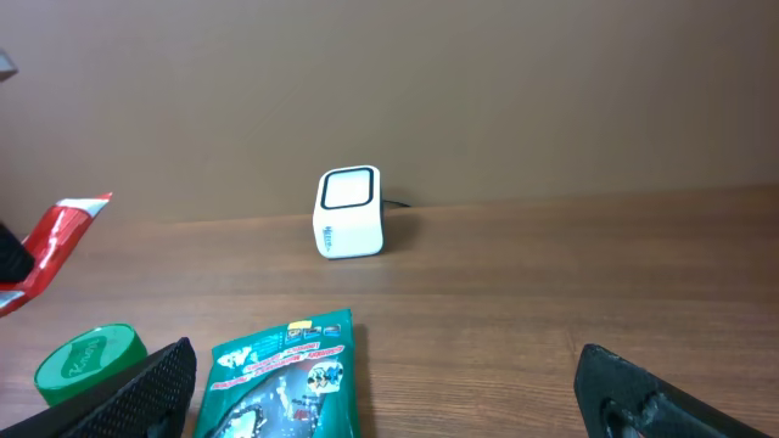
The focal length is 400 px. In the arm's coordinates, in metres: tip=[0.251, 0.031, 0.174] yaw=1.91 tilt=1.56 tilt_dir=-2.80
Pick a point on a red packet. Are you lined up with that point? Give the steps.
Red packet: pixel (52, 239)
Going straight down, the gripper lands: below the picture
Error right in the picture ≈ -0.191 m
Error up in the picture ≈ 0.120 m
Picture right, in the arm's axes = (cos(yaw), sin(yaw)) = (cos(1.91), sin(1.91)) = (-0.333, 0.943)
Picture up, in the arm's axes = (-sin(yaw), cos(yaw)) = (-0.943, -0.333)
Move = error right × picture right + error up × picture up = -0.191 × (-0.333, 0.943) + 0.120 × (-0.943, -0.333) = (-0.050, -0.220) m
New position = tip + move = (0.251, 0.031) + (-0.050, -0.220) = (0.201, -0.189) m
Length of the move = √((-0.050)² + (-0.220)²) = 0.226 m
Lined up (within 0.02 m)? 0.226 ≥ 0.02, so no
